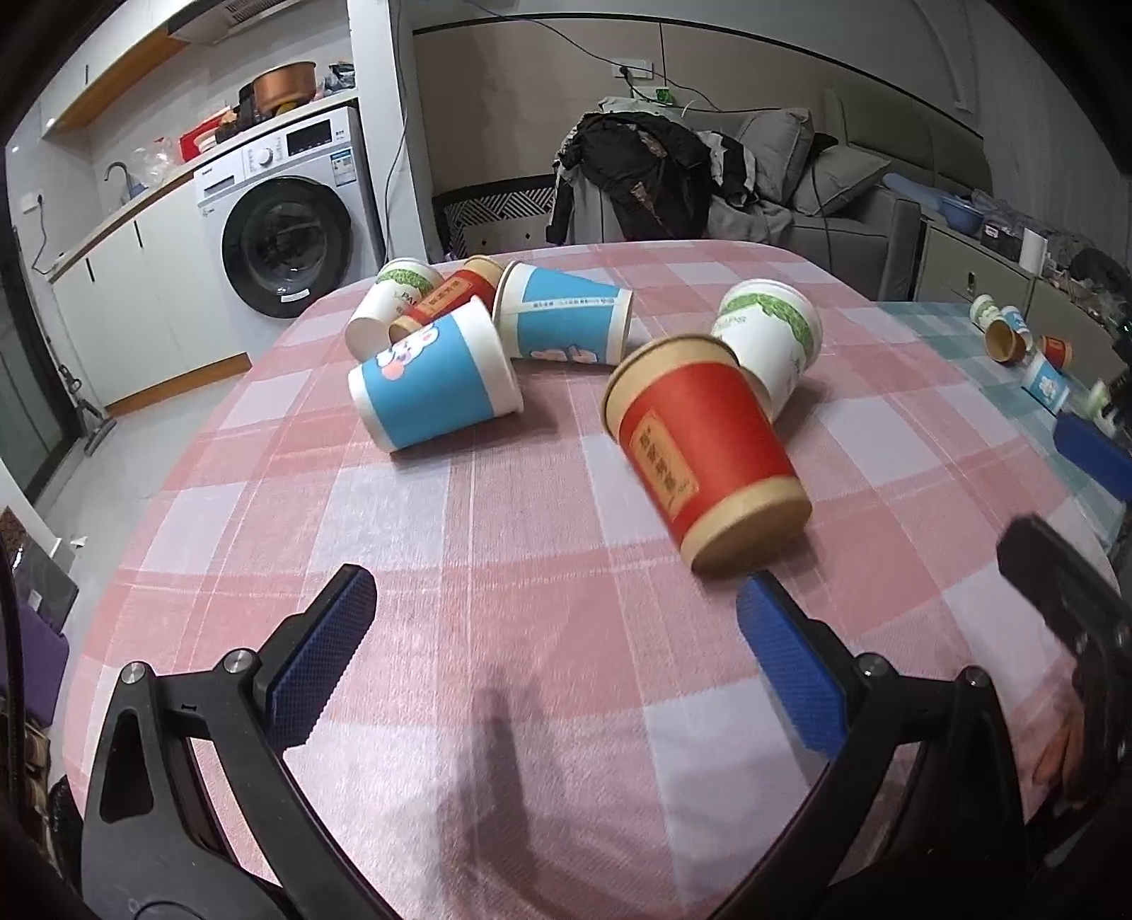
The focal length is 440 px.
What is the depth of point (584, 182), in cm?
109.1
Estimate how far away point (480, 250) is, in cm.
179.0
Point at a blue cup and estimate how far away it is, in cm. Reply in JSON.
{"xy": [446, 378], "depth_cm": 21.7}
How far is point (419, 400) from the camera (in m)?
0.22
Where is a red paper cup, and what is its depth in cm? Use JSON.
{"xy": [693, 432], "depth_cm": 15.4}
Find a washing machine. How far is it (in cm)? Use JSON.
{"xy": [289, 212], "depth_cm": 112.8}
